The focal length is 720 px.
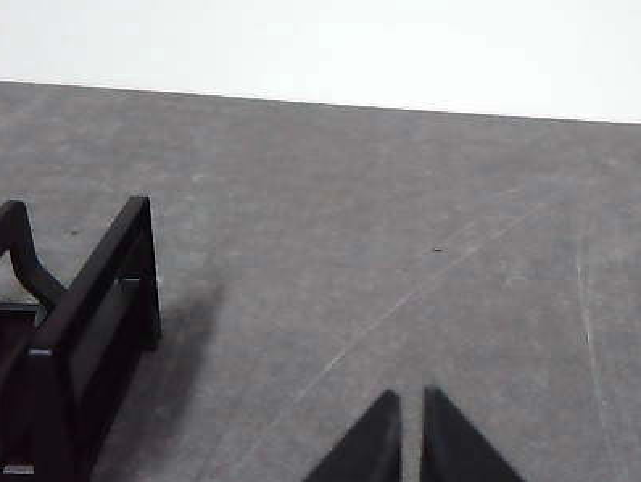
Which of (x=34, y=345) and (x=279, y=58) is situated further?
(x=279, y=58)

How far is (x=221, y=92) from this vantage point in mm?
736

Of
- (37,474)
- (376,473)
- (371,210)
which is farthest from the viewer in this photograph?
(371,210)

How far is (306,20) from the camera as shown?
69.8 cm

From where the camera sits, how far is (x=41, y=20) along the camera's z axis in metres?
0.72

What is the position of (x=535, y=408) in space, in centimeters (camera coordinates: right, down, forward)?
(10.0, 7.9, 33.2)

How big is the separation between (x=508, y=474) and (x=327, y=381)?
0.26 m

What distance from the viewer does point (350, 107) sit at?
72.2 cm

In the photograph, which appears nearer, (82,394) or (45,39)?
(82,394)

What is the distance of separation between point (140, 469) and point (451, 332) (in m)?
0.17

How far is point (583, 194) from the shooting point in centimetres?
55.7

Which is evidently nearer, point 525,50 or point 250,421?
point 250,421

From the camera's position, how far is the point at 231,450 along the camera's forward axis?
309 mm

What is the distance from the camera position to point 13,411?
294 millimetres

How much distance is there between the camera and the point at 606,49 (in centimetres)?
68.4

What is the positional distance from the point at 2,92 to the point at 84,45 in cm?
8.5

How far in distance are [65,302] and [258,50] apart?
494 mm

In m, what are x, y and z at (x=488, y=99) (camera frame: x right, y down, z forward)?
(0.169, -0.143, 0.717)

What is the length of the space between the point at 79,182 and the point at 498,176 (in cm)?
31.5

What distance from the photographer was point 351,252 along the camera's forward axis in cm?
46.1

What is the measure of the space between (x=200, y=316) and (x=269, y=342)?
43 mm

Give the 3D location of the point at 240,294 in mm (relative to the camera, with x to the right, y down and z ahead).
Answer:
(-44, 30, 414)

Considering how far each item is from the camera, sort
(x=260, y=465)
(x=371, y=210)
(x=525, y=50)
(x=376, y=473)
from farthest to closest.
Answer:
1. (x=525, y=50)
2. (x=371, y=210)
3. (x=260, y=465)
4. (x=376, y=473)
